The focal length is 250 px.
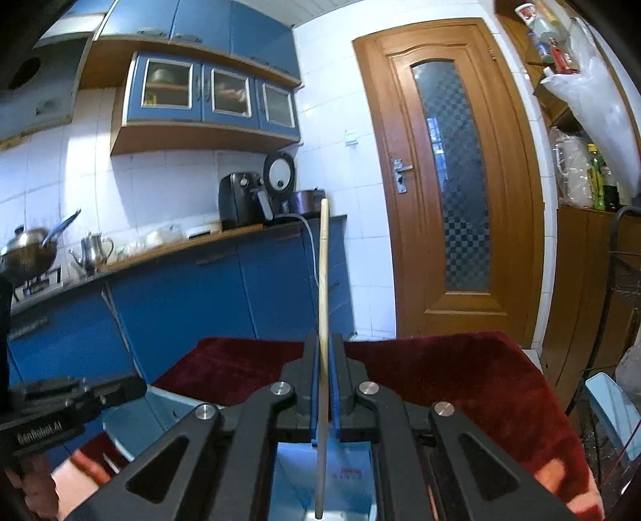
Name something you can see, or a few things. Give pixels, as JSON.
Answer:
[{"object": "chopstick", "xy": [323, 280]}]

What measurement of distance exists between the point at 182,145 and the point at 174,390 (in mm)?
1191

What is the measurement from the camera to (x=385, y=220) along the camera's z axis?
1.298 m

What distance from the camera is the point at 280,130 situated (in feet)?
4.046

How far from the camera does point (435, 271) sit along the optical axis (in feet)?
3.948

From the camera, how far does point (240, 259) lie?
33.07 inches

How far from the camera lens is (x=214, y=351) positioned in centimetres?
41.5

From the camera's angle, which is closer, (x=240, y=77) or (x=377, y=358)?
(x=377, y=358)

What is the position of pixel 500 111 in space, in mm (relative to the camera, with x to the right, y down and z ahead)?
(883, -822, 747)

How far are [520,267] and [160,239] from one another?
165.1 centimetres

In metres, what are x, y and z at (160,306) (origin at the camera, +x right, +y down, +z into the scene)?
(-0.458, 0.081, 0.588)

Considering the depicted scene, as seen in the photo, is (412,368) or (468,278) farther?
(468,278)

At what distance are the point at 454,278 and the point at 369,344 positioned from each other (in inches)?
39.84

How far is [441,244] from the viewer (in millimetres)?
1147

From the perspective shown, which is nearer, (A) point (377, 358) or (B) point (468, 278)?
(A) point (377, 358)

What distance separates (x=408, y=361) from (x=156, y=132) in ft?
3.846

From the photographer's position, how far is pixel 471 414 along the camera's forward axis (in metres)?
0.192

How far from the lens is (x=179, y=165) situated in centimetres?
104.1
